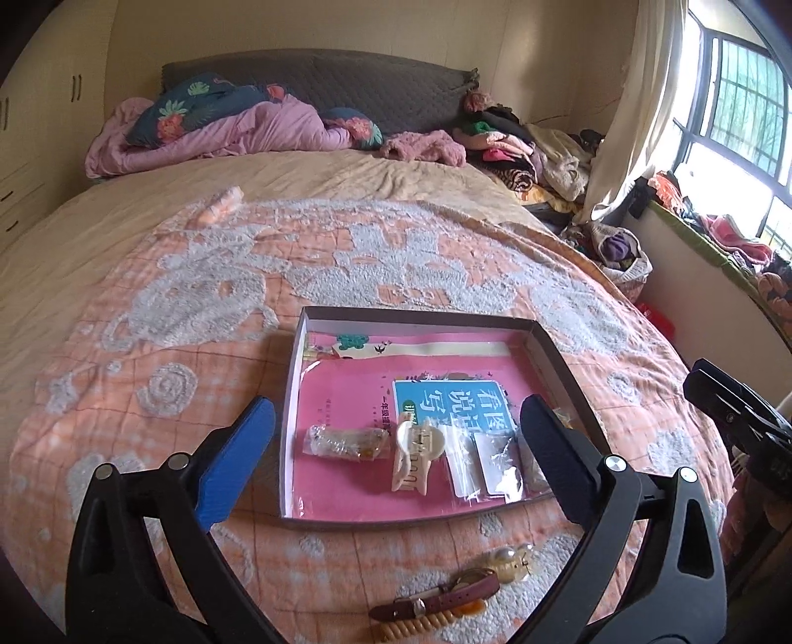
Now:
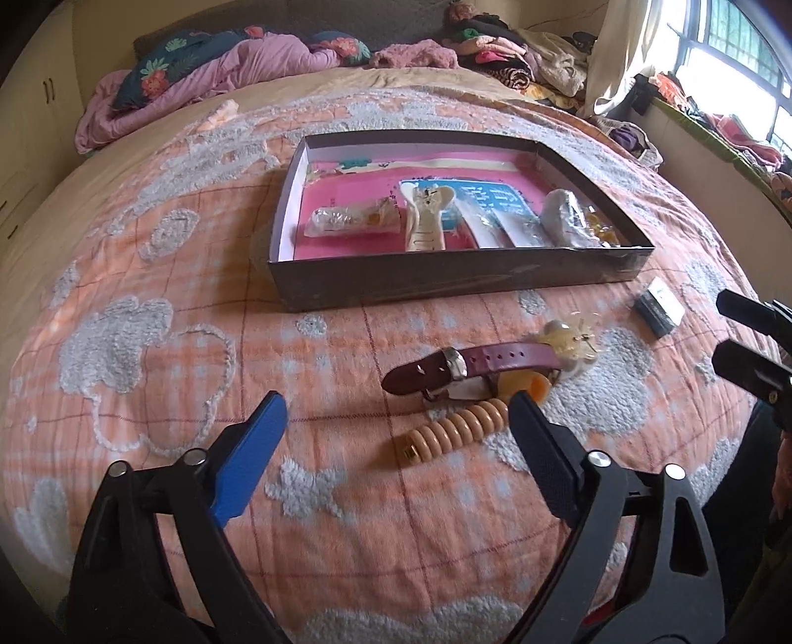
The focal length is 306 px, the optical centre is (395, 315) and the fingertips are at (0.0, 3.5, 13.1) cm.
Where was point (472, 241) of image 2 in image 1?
[451, 485]
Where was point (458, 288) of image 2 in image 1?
[431, 522]
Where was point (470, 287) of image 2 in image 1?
[441, 521]
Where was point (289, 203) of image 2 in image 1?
[289, 412]
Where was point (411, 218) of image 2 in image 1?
[400, 457]
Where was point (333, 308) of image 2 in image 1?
[330, 531]
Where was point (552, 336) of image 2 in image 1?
[498, 562]
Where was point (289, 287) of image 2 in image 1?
[294, 524]
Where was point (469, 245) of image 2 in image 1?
[447, 490]
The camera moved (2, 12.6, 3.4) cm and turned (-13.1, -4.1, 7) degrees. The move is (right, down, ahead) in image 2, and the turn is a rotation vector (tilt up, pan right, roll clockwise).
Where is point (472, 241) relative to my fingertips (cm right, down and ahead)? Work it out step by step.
In image 1: (451, 485)
Lens distortion: too large to triangulate
Depth by eye ≈ 20.0 cm
Right of the camera ≈ 5.3 cm
Down from the camera ≈ -5.0 cm
Offset = (right, down, depth) − fingertips = (5.3, -5.0, 20.0) − (0.0, 3.5, 13.1) = (5.3, -8.5, 6.9) cm
Is that point where the fingertips would close? no
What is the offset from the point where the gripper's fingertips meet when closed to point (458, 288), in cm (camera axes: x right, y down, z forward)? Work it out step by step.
In image 1: (431, 522)
Lens distortion: too large to triangulate
Depth by eye ≈ 18.9 cm
Right of the camera = (x − centre x) × depth / focal length = (458 − 395) × 18.9 / 306 = 3.9 cm
Down from the camera = (y − centre y) × depth / focal length = (288 − 315) × 18.9 / 306 = -1.7 cm
Offset = (right, down, depth) − fingertips = (3.9, -1.7, 18.9) − (0.0, 3.5, 13.1) = (3.9, -5.2, 5.8) cm
Is that point where the fingertips would close? no
